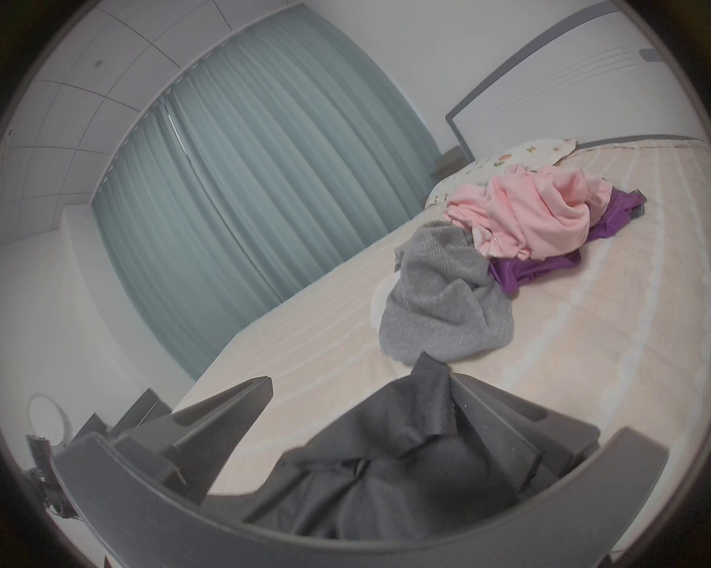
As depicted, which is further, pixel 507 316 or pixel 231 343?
pixel 231 343

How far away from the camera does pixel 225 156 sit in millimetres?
1124

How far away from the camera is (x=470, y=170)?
660 mm

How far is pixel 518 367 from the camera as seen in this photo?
118mm

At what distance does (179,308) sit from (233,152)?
1.477m

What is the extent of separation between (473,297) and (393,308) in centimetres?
9.5

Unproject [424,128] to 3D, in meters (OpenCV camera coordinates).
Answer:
(0.541, -1.215, 1.193)

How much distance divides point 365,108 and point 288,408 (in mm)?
1755

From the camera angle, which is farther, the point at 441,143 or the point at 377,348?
the point at 441,143

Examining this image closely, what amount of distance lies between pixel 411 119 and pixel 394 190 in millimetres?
616

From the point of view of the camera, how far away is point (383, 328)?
22.6 cm

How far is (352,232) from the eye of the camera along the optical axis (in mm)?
1367

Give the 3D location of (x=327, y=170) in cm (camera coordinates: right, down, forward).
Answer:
(-19.6, -80.6, 123.2)

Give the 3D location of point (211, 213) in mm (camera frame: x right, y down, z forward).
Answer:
(-1123, -554, 1238)

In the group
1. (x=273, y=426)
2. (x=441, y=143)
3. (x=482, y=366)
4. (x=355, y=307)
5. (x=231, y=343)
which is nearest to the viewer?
(x=482, y=366)

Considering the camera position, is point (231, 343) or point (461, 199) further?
point (231, 343)

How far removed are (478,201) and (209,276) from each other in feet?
5.944

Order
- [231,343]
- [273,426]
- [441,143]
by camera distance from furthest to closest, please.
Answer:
[441,143] > [231,343] > [273,426]

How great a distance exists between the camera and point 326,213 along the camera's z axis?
1318mm

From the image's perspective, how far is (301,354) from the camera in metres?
0.368

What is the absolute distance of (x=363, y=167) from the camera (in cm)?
124.4

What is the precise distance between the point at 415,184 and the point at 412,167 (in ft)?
0.455

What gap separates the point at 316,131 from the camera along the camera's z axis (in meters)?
1.140
